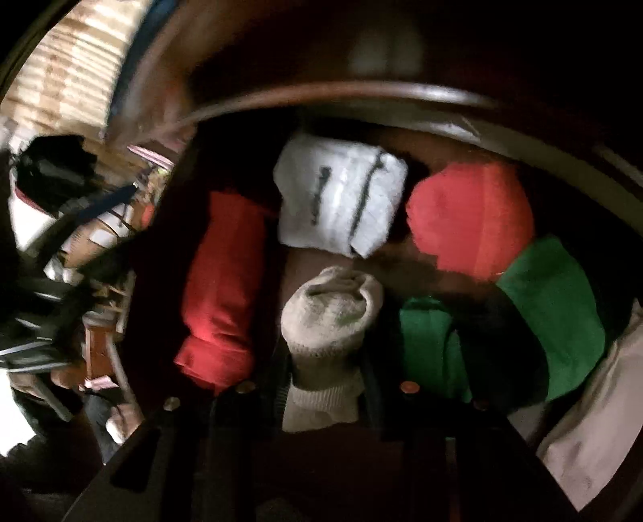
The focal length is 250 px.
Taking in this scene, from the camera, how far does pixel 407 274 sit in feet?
0.50

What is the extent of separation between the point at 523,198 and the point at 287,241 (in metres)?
0.17

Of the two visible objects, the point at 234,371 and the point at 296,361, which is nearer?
the point at 296,361

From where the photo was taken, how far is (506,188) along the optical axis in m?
0.09

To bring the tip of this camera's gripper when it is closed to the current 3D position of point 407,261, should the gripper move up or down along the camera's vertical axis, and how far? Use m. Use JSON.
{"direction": "up", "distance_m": 0.047}

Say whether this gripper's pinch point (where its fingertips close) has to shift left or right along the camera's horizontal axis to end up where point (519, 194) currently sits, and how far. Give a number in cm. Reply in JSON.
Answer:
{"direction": "right", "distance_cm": 8.9}

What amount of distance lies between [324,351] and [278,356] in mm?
22

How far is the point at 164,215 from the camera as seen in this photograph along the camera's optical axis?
0.19 m

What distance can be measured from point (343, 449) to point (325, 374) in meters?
0.09

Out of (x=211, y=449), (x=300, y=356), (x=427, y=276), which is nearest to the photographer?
(x=211, y=449)

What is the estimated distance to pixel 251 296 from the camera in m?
0.21

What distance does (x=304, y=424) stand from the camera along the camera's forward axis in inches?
4.59

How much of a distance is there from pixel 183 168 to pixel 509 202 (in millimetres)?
251

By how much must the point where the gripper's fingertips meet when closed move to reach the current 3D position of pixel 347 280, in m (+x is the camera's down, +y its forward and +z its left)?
(-0.035, 0.008, -0.011)

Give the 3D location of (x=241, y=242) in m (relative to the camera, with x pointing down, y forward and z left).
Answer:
(-0.030, 0.205, 0.073)

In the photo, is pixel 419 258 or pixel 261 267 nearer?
pixel 419 258

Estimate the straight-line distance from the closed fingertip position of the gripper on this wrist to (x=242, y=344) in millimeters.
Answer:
97

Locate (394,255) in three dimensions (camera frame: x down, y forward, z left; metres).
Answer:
(-0.014, 0.157, -0.044)

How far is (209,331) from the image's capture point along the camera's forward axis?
18.5cm

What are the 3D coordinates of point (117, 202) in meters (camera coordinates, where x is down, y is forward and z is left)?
(-0.697, 1.633, 1.934)

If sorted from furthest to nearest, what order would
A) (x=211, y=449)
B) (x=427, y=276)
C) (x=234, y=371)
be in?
1. (x=234, y=371)
2. (x=427, y=276)
3. (x=211, y=449)

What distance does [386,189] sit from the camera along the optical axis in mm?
130

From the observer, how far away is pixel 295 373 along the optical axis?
0.376 ft

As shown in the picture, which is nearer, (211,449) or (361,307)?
(211,449)

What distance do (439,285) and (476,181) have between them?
67mm

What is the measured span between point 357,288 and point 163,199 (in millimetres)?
191

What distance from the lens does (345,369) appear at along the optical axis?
0.12m
